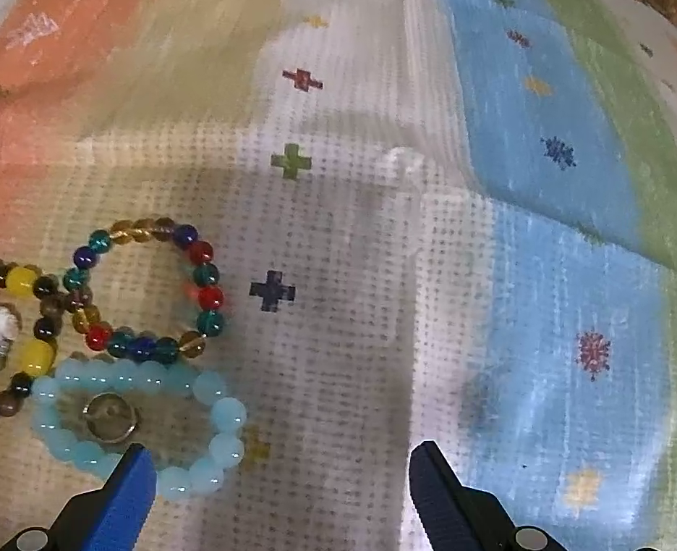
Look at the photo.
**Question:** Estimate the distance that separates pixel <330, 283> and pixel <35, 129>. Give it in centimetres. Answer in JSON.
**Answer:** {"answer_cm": 16.6}

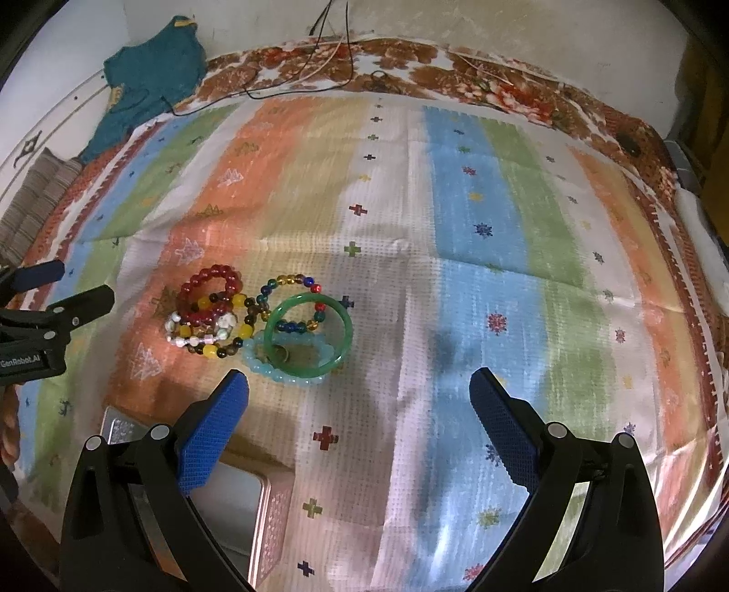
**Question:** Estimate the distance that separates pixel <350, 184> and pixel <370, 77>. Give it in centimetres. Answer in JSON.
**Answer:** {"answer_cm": 42.3}

